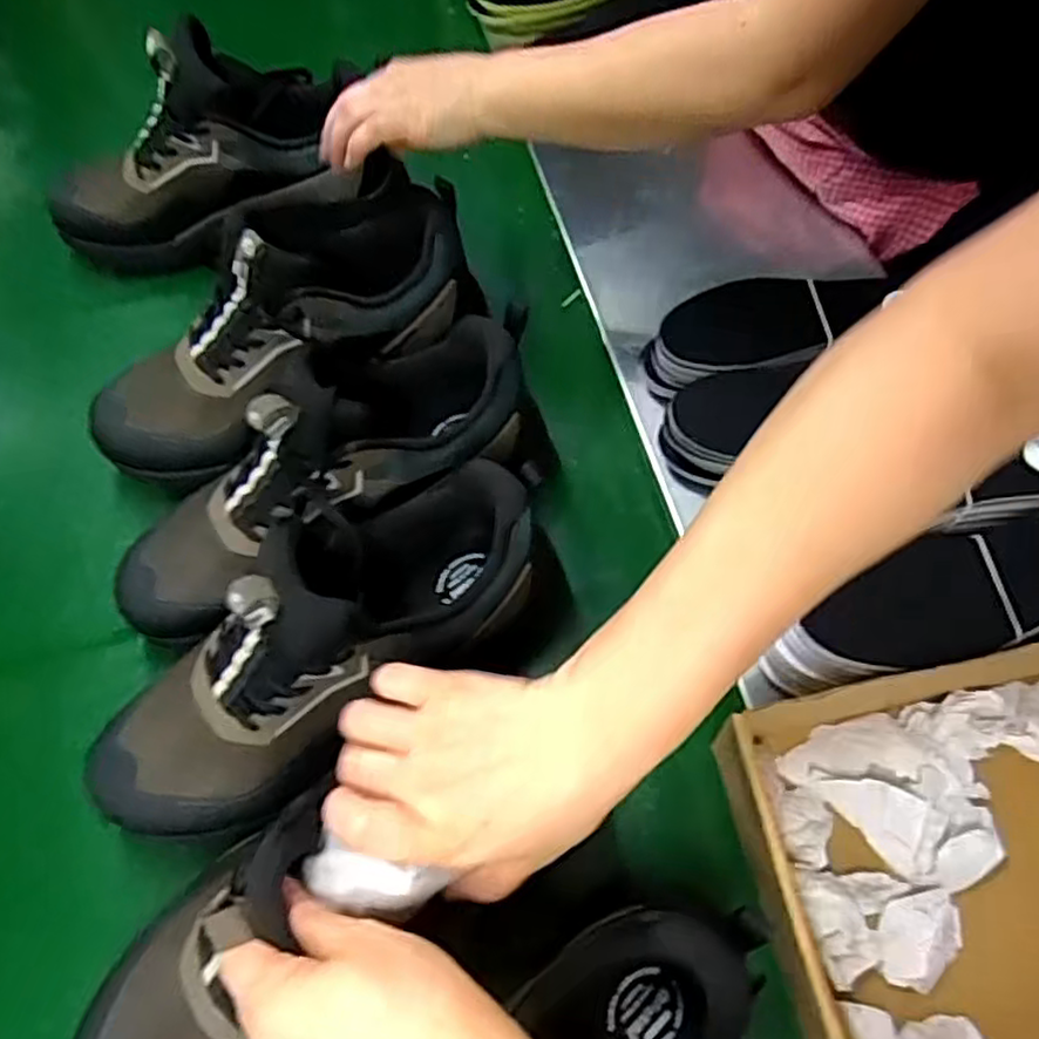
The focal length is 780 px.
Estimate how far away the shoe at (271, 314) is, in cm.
56.4
